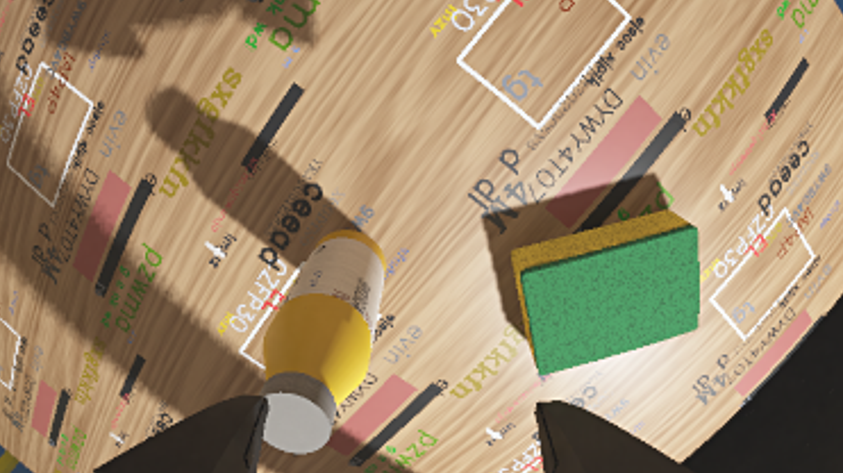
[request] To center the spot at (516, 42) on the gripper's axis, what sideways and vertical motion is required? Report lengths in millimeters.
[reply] Right 63 millimetres, up 106 millimetres
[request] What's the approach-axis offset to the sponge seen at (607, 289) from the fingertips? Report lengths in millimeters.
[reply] 122 millimetres
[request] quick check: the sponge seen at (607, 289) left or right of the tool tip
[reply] Right
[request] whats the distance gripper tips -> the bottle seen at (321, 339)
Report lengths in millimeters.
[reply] 58 millimetres
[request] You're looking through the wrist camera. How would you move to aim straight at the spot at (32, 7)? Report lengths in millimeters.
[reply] Left 271 millimetres, up 161 millimetres
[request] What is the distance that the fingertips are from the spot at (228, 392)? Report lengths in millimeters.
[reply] 256 millimetres
